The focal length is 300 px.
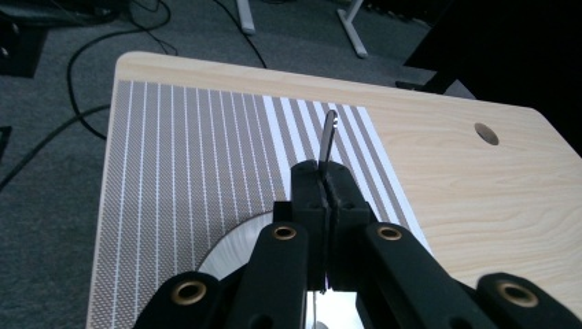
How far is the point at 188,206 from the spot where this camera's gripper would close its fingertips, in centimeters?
17.1

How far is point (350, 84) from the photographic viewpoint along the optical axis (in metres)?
0.443

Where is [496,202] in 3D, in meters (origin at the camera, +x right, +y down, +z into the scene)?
(0.280, 0.051, 0.404)

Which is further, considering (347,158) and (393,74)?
(393,74)

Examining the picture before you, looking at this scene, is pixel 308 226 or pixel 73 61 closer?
pixel 308 226

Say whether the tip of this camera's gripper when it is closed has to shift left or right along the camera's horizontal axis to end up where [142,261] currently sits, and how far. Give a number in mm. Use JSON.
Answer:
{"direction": "left", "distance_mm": 119}

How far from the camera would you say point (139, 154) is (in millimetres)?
263

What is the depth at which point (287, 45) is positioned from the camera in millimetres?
1692

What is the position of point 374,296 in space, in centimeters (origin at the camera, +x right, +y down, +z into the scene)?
(2.0, 3.1, 7.0)

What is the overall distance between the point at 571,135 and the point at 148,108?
1.513m

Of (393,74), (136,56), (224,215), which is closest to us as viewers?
(224,215)

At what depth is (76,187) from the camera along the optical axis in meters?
0.863

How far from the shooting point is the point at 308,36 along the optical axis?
1.831 meters

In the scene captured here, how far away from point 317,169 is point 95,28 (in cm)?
151.7

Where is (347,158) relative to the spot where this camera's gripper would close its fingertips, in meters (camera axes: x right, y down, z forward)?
(0.057, -0.015, 0.238)

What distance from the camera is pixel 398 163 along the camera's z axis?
14.85 inches

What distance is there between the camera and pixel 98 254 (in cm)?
21.0

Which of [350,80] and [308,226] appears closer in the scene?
[308,226]

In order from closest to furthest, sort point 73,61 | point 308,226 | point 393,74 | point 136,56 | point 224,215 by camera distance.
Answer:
point 308,226
point 224,215
point 136,56
point 73,61
point 393,74

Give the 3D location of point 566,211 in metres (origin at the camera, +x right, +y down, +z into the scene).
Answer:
(0.422, 0.072, 0.454)

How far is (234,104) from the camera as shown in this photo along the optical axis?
0.336 meters

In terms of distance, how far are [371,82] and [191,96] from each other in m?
1.620

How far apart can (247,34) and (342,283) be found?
5.645 feet

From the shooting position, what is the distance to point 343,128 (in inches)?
14.94

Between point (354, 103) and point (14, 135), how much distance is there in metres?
1.027

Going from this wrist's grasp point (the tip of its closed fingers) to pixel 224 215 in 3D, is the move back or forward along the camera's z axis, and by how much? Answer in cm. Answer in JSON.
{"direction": "forward", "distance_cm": 14.4}

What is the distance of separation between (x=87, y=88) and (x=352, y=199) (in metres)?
1.262
